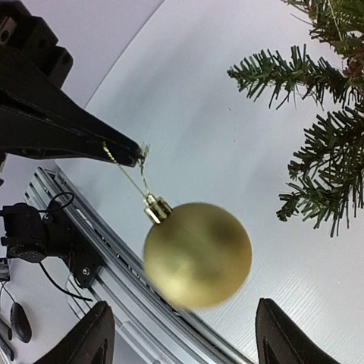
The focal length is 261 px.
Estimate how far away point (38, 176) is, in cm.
54.6
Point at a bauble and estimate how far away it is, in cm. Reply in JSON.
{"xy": [198, 254], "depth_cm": 11.6}
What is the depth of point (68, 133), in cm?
10.1
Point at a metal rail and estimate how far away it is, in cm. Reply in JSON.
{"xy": [146, 311], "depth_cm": 36.5}
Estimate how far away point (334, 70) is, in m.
0.14
